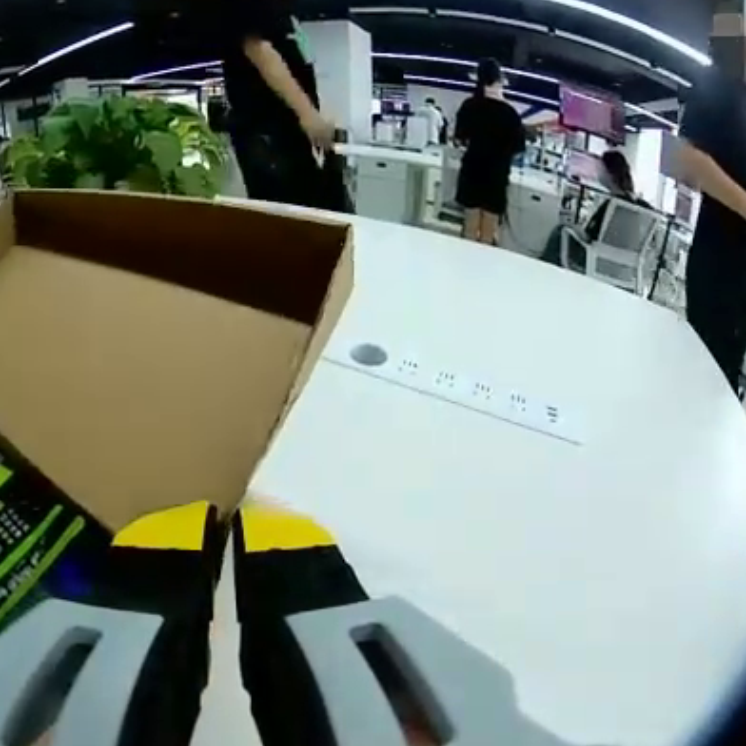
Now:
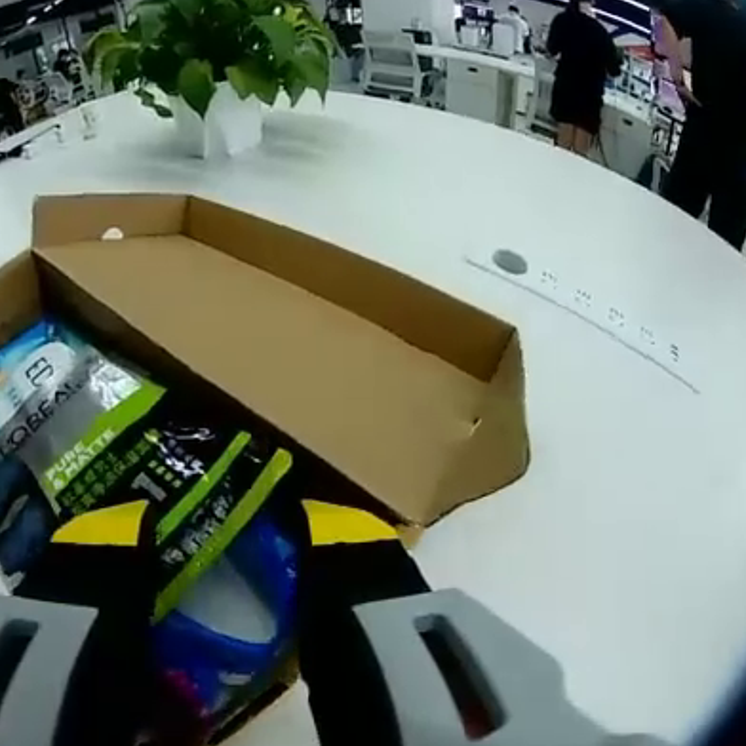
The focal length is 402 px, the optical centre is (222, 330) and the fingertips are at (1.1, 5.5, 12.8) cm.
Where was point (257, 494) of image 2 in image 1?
[57, 547]
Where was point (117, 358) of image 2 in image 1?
out of view
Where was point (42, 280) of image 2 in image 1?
out of view
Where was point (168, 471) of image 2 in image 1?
[5, 531]
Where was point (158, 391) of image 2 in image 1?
[7, 472]
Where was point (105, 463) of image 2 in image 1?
out of view
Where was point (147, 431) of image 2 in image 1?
out of view
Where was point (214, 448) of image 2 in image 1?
[38, 515]
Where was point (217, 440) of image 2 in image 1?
[41, 510]
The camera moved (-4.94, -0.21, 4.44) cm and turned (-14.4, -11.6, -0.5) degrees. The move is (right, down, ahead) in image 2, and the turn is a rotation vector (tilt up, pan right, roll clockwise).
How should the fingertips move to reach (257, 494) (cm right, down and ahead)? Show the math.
In image 1: (57, 547)
Lens distortion: too large to triangulate
Depth by eye ≈ 12.5 cm
Right of the camera ≈ 1.2 cm
Down from the camera ≈ 5.4 cm
Offset = (right, down, depth) − fingertips = (1.2, 5.4, 12.5) − (1.1, 5.5, 12.8) = (0.1, -0.1, -0.3) cm
Between the fingers? yes
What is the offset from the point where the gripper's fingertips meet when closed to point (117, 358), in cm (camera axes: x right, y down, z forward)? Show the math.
In image 1: out of view, so can't triangulate
Depth by eye ≈ 22.0 cm
Right of the camera ≈ -5.9 cm
Down from the camera ≈ 1.6 cm
Offset = (right, down, depth) − fingertips = (-5.9, 1.6, 22.0) − (1.1, 5.5, 12.8) = (-7.0, -3.9, 9.2) cm
Between the fingers? no
